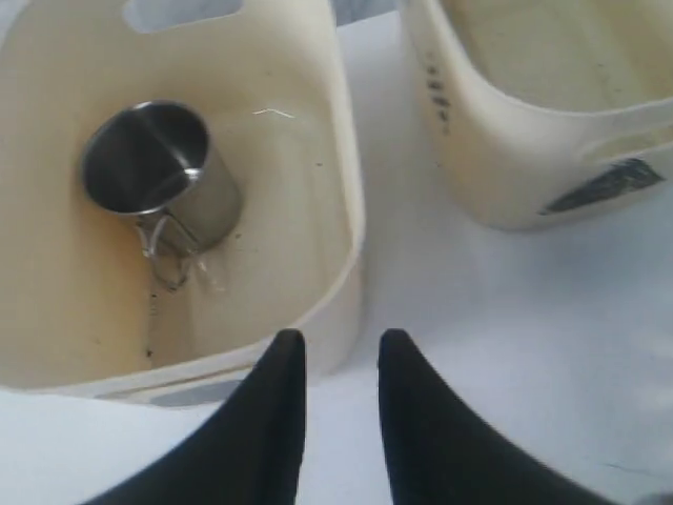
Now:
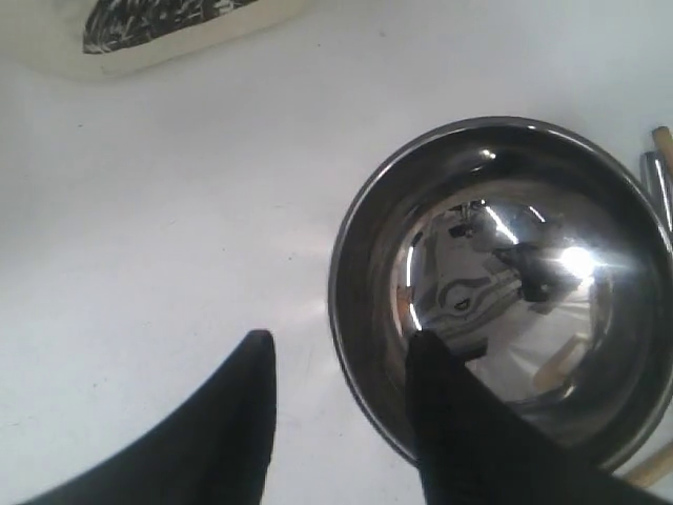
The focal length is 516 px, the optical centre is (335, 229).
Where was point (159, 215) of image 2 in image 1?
[557, 312]
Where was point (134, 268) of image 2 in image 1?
[542, 346]
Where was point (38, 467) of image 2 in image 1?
hidden
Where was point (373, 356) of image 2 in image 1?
out of view
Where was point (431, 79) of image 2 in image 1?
out of view
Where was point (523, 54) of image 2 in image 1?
out of view
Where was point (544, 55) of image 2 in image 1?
out of view
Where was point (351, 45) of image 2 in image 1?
out of view
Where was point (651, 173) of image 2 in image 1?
out of view
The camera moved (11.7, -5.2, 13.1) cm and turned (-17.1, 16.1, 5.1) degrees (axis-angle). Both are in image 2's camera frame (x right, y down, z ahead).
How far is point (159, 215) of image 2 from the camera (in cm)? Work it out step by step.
In image 1: (557, 312)
Lens distortion: small
Corrected for the turn = (557, 312) rotated by (17.1, -16.1, -5.1) degrees = (399, 143)
Shift in x = 399 - 159 = 240 px
Pixels from centre = 399 - 335 = 64 px
Depth = (focal length * move right - pixels from centre * move ahead) / shift = (516 * 11.7 - 64 * 13.1) / 240 = (6037.2 - 838.4) / 240 = 5198.8 / 240 = 21.7 cm
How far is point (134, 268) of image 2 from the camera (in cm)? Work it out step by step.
In image 1: (542, 346)
Lens distortion: small
Corrected for the turn = (542, 346) rotated by (17.1, -16.1, -5.1) degrees = (386, 176)
Shift in x = 386 - 134 = 252 px
Pixels from centre = 386 - 335 = 51 px
Depth = (focal length * move right - pixels from centre * move ahead) / shift = (516 * 11.7 - 51 * 13.1) / 252 = (6037.2 - 668.1) / 252 = 5369.1 / 252 = 21.3 cm
